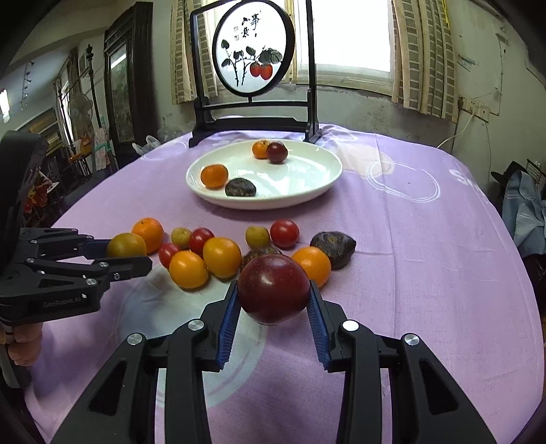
toward the black-framed round painted screen, the camera-relative depth direction for the dark red plum: farther
In image terms, the vertical direction the black-framed round painted screen must move to reach the dark red plum is down.
